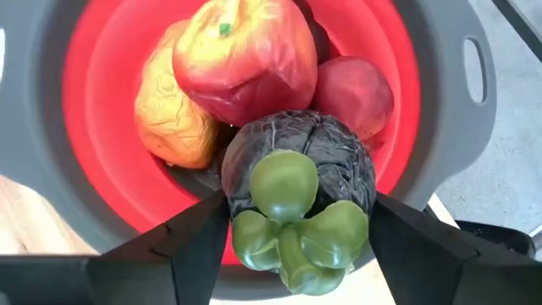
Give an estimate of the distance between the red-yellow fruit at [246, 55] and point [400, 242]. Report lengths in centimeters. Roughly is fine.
Straight line: 8 cm.
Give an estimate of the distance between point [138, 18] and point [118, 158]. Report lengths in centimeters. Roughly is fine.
Straight line: 8 cm.
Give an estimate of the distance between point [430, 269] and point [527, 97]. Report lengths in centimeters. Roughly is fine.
Straight line: 155 cm.
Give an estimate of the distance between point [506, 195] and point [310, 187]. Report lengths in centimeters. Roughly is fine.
Straight line: 138 cm.
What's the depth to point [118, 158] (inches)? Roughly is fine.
Close to 6 in.
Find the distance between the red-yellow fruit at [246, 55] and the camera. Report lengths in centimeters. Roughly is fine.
It's roughly 10 cm from the lens.
